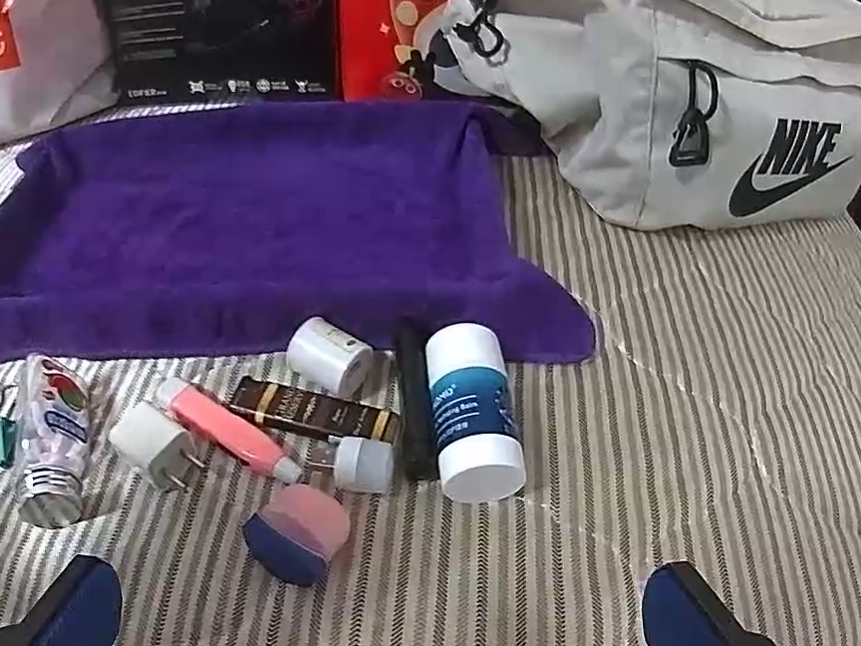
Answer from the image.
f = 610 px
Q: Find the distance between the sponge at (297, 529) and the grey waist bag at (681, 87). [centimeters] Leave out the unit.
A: 31.9
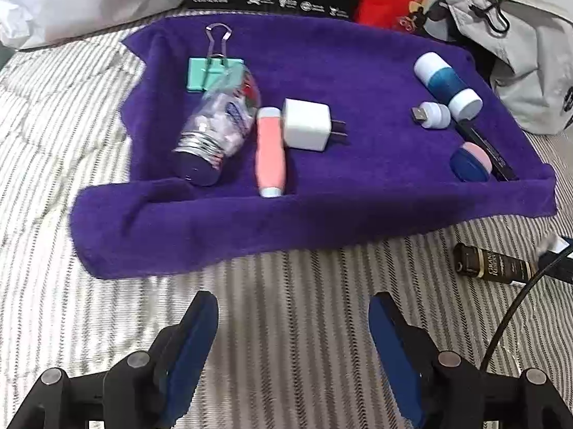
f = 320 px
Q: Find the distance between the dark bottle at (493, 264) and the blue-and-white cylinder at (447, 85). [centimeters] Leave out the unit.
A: 17.5
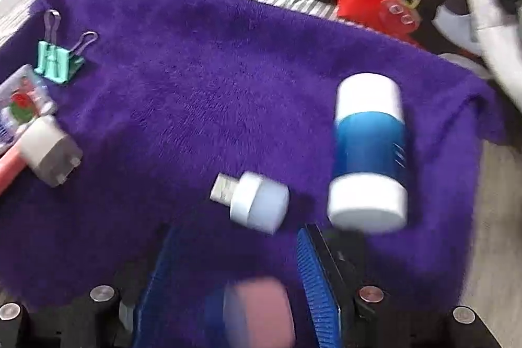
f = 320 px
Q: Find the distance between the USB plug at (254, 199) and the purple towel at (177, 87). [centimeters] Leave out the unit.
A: 9.9
